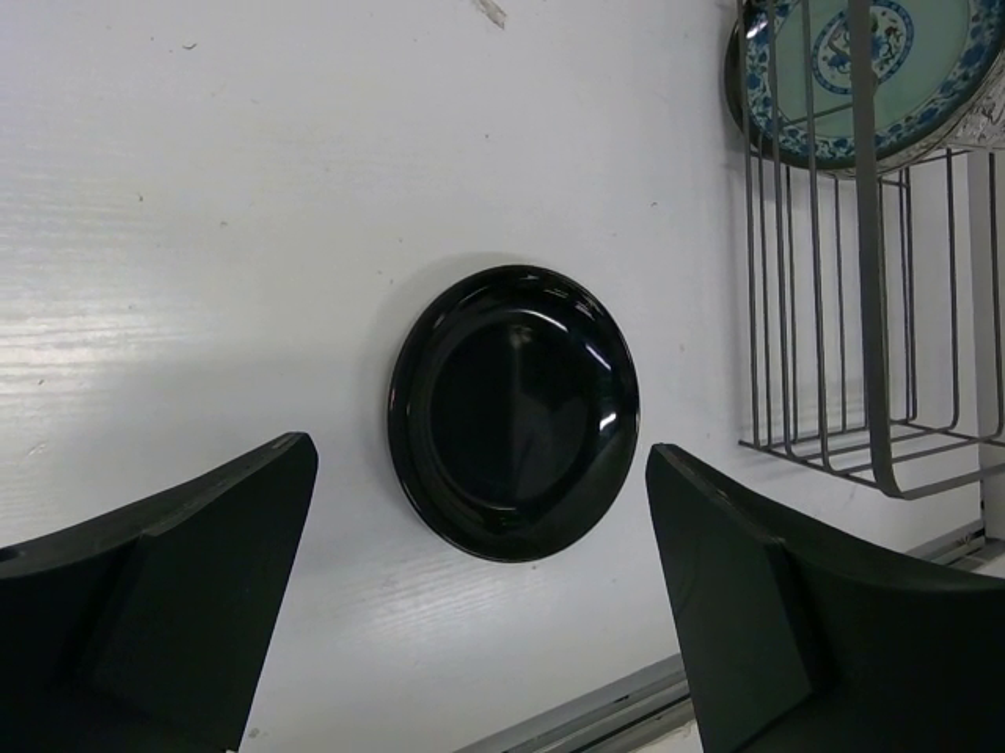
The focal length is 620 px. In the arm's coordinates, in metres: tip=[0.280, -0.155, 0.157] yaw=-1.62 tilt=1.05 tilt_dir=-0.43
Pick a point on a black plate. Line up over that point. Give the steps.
Black plate: pixel (514, 403)
Spot straight below the gripper: (313, 432)
Error right in the image ≈ 0.101 m
Error up in the image ≈ 0.014 m
Image right, in the arm's axes = (cos(yaw), sin(yaw)) = (cos(-1.62), sin(-1.62)) = (-0.049, -0.999)
Image up, in the arm's axes = (-sin(yaw), cos(yaw)) = (0.999, -0.049)
Move = error right × image right + error up × image up = 0.101 × (-0.049, -0.999) + 0.014 × (0.999, -0.049) = (0.009, -0.102) m
New position = tip + move = (0.280, -0.155) + (0.009, -0.102) = (0.289, -0.257) m
Distance to move = √(0.009² + (-0.102)²) = 0.102 m
Lined up already (within 0.02 m)? 0.102 ≥ 0.02, so no
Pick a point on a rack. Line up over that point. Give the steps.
Rack: pixel (877, 385)
Spot straight below the gripper: (313, 432)
Error right in the image ≈ 0.255 m
Error up in the image ≈ 0.025 m
Image right, in the arm's axes = (cos(yaw), sin(yaw)) = (cos(-1.62), sin(-1.62)) = (-0.049, -0.999)
Image up, in the arm's axes = (-sin(yaw), cos(yaw)) = (0.999, -0.049)
Move = error right × image right + error up × image up = 0.255 × (-0.049, -0.999) + 0.025 × (0.999, -0.049) = (0.012, -0.256) m
New position = tip + move = (0.280, -0.155) + (0.012, -0.256) = (0.292, -0.411) m
Distance to move = √(0.012² + (-0.256)²) = 0.256 m
Lined up already (within 0.02 m)? 0.256 ≥ 0.02, so no
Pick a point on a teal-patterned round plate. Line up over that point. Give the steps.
Teal-patterned round plate: pixel (936, 47)
Spot straight below the gripper: (313, 432)
Error right in the image ≈ 0.309 m
Error up in the image ≈ 0.216 m
Image right, in the arm's axes = (cos(yaw), sin(yaw)) = (cos(-1.62), sin(-1.62)) = (-0.049, -0.999)
Image up, in the arm's axes = (-sin(yaw), cos(yaw)) = (0.999, -0.049)
Move = error right × image right + error up × image up = 0.309 × (-0.049, -0.999) + 0.216 × (0.999, -0.049) = (0.201, -0.319) m
New position = tip + move = (0.280, -0.155) + (0.201, -0.319) = (0.481, -0.474) m
Distance to move = √(0.201² + (-0.319)²) = 0.377 m
Lined up already (within 0.02 m)? 0.377 ≥ 0.02, so no
